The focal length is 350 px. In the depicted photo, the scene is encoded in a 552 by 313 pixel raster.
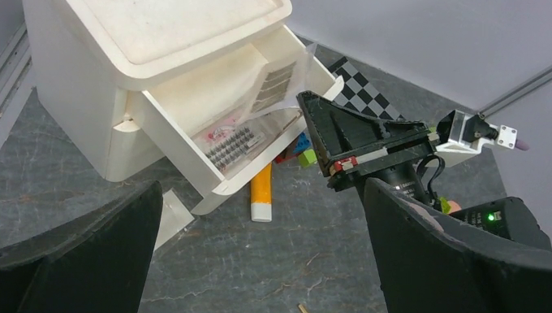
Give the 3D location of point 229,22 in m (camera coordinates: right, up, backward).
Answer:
(-0.057, 0.163, -0.418)

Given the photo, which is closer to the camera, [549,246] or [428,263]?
[428,263]

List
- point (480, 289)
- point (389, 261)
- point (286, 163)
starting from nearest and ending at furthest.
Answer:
1. point (480, 289)
2. point (389, 261)
3. point (286, 163)

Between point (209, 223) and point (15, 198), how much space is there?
0.859 ft

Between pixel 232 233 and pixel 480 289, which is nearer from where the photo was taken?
pixel 480 289

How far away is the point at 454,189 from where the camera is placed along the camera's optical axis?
2.832 feet

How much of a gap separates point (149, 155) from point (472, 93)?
96.7 cm

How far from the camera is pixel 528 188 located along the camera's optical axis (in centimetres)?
95.0

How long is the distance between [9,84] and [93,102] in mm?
256

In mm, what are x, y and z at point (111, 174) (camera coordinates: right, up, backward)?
(-233, -25, -491)

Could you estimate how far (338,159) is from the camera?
0.31m

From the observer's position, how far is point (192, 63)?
0.36m

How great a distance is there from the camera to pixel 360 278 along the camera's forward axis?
629 mm

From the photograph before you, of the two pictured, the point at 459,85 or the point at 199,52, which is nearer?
the point at 199,52

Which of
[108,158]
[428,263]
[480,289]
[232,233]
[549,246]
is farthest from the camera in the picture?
[232,233]

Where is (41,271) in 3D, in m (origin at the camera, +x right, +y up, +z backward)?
(-0.046, -0.023, -0.068)

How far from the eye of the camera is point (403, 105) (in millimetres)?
931

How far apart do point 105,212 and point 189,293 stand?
432 mm

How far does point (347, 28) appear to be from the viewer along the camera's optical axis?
0.88 metres

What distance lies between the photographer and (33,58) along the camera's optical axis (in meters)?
0.44

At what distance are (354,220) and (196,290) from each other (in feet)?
1.07

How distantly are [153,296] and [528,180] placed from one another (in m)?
0.98

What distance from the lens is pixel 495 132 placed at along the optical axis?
324 millimetres
